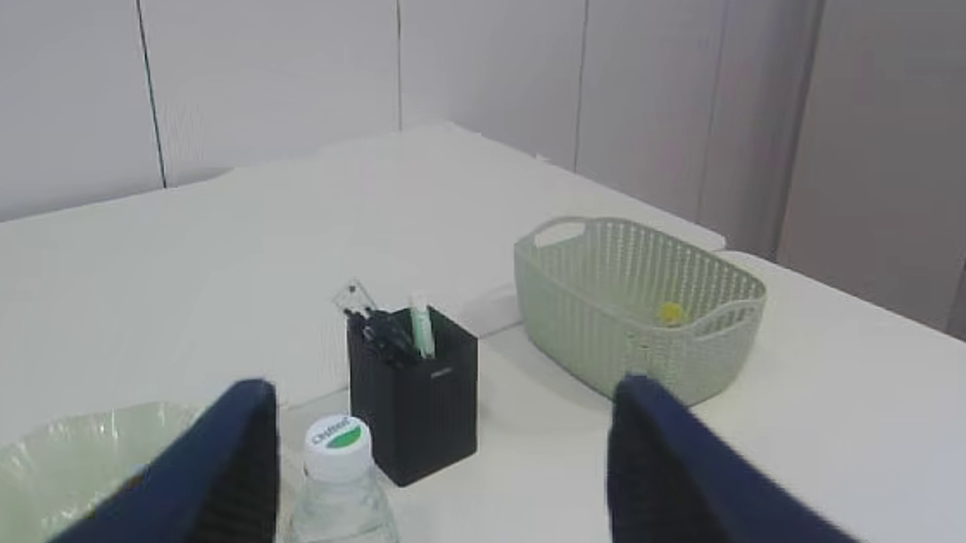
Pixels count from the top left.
### How wide does the basket measure? Measure in cm.
21.4 cm

### Give me the depth of the basket. Measure in cm.
85.6 cm

### Say how far the basket near x=633, y=302 is from the yellow scrap near x=670, y=312. Measure in cm.
5.5 cm

